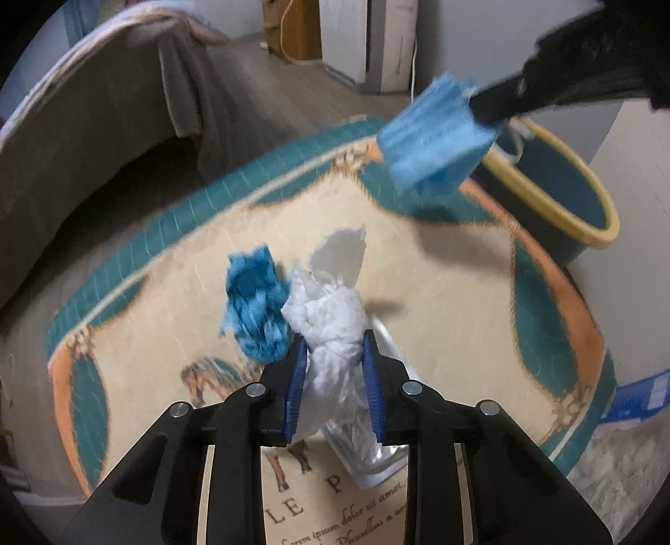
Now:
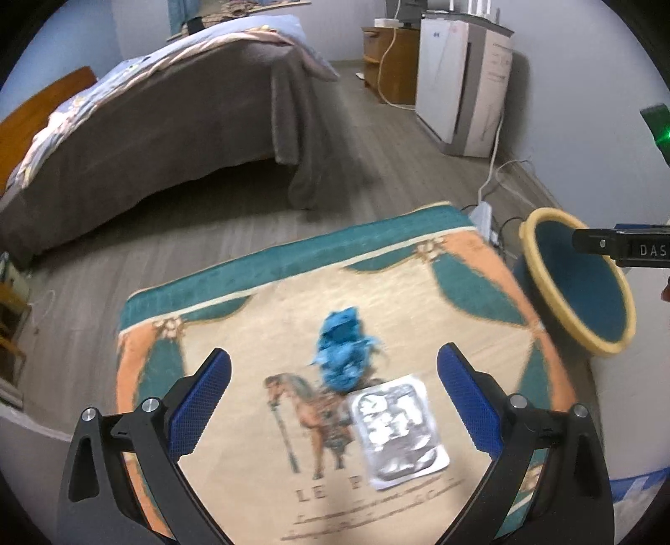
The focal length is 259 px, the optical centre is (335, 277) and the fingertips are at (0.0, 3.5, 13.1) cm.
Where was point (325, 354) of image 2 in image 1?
[233, 316]
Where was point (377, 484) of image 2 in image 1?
[365, 481]
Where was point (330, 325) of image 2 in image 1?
[232, 275]
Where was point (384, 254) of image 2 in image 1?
[295, 178]
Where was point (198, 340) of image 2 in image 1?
[108, 347]
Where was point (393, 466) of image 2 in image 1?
[378, 453]
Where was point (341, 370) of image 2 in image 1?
[261, 333]
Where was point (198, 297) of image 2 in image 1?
[99, 296]
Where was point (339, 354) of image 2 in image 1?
[252, 311]
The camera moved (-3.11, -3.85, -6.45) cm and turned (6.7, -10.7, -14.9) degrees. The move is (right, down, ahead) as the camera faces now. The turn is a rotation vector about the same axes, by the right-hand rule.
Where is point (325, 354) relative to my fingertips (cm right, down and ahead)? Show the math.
Same point in image 1: (233, 316)
Lens distortion: too large to triangulate
Depth by eye ≈ 21.5 cm
Right of the camera ≈ -0.9 cm
Down from the camera ≈ 6.6 cm
Offset = (right, down, depth) - fingertips = (-0.9, 6.6, 21.5) - (0.0, 3.5, 13.1) = (-0.9, 3.1, 8.4) cm
Between the fingers? no
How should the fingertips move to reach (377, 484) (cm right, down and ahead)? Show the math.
Same point in image 1: (365, 481)
Lens distortion: too large to triangulate
Depth by eye ≈ 16.7 cm
Right of the camera ≈ 3.6 cm
Down from the camera ≈ 17.7 cm
Offset = (right, down, depth) - fingertips = (3.6, 17.7, 16.7) - (0.0, 3.5, 13.1) = (3.6, 14.2, 3.6) cm
Between the fingers? no
